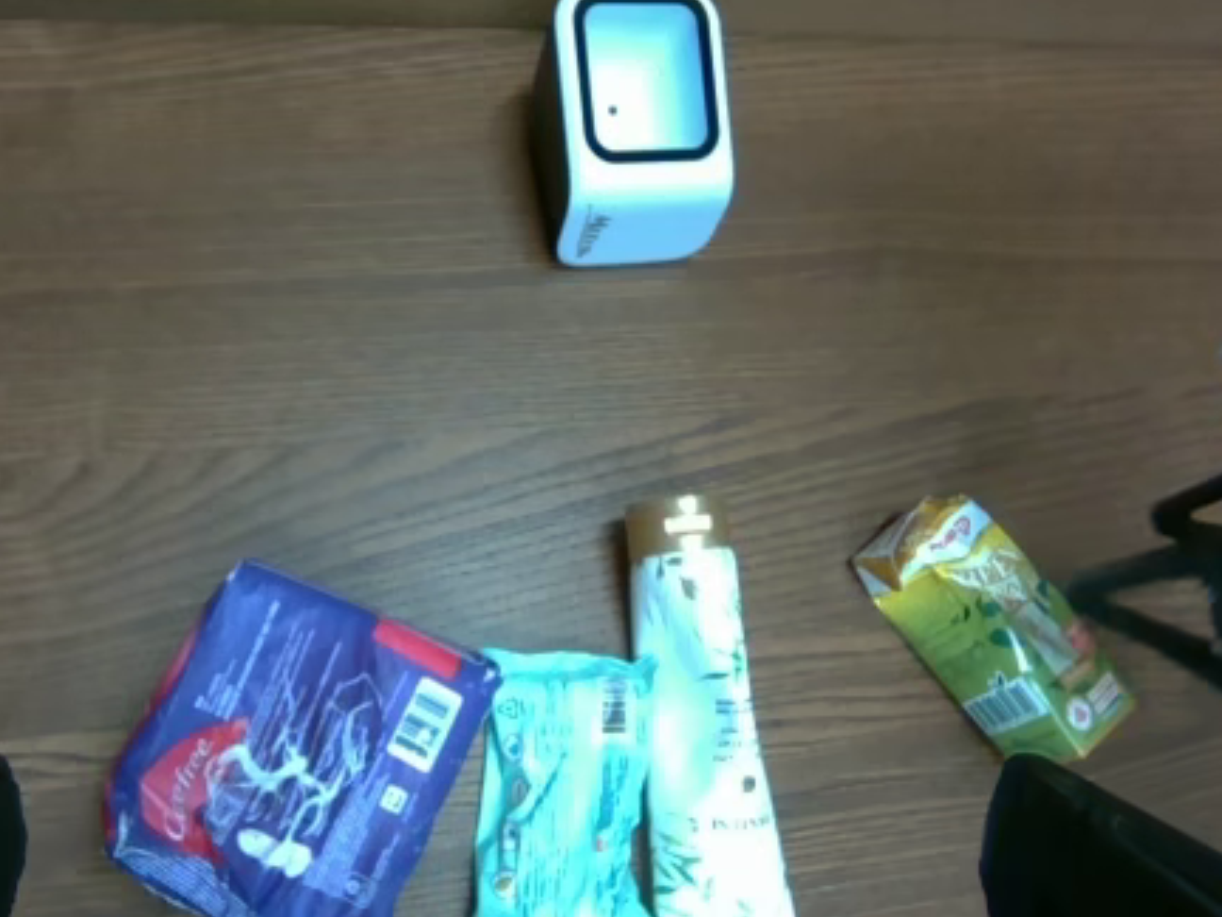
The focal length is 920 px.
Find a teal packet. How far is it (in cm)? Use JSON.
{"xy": [575, 700], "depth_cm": 40.7}
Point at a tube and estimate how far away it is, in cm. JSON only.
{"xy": [714, 830], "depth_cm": 39.2}
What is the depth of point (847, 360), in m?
0.519
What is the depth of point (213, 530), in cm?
42.8
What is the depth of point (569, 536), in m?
0.458
